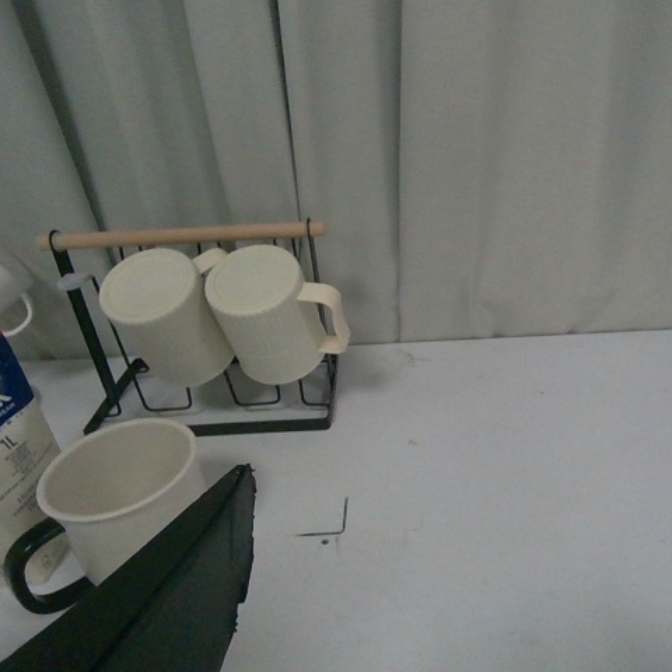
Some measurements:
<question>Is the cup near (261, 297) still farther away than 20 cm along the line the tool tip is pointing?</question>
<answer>yes</answer>
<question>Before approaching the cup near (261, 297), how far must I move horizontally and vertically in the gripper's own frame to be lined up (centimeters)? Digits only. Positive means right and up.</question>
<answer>-12.5, -11.1</answer>
